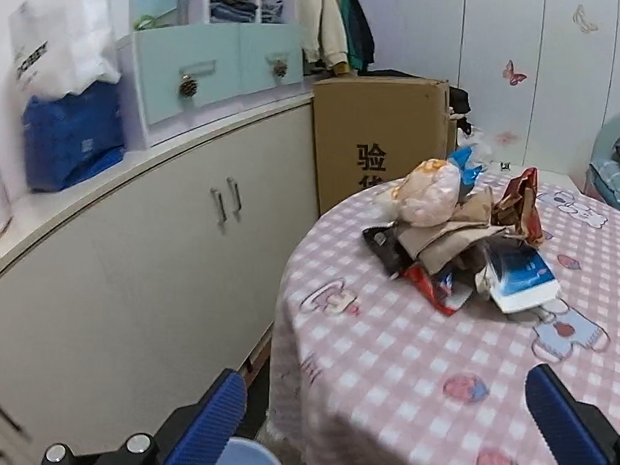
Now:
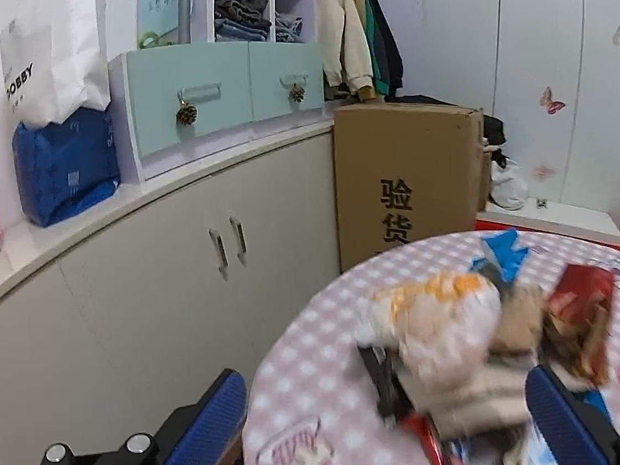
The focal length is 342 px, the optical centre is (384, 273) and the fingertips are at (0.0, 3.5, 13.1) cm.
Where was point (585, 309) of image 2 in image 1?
[517, 188]
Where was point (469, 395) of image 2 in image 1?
[446, 231]
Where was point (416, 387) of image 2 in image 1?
[413, 237]
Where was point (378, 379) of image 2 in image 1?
[382, 253]
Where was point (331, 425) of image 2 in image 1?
[352, 282]
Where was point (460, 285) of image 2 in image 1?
[436, 164]
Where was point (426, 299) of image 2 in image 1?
[417, 174]
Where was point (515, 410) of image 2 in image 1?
[477, 236]
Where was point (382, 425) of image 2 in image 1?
[388, 279]
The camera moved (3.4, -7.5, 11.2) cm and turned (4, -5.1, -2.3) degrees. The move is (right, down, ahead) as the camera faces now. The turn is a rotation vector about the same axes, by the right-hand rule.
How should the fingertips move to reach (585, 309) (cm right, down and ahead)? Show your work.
Same point in image 1: (517, 188)
Lens distortion: too large to triangulate
Estimated depth ~ 17.8 cm
Right of the camera ~ 12.0 cm
Down from the camera ~ 2.1 cm
Offset = (right, down, depth) - fingertips = (12.0, 2.1, 17.8) - (0.0, 3.5, 13.1) = (12.0, -1.4, 4.7) cm
Between the fingers? no
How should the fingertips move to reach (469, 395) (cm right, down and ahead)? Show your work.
Same point in image 1: (446, 231)
Lens distortion: too large to triangulate
Estimated depth ~ 16.4 cm
Right of the camera ~ 4.4 cm
Down from the camera ~ 6.3 cm
Offset = (right, down, depth) - fingertips = (4.4, 6.3, 16.4) - (0.0, 3.5, 13.1) = (4.4, 2.8, 3.3) cm
Between the fingers? no
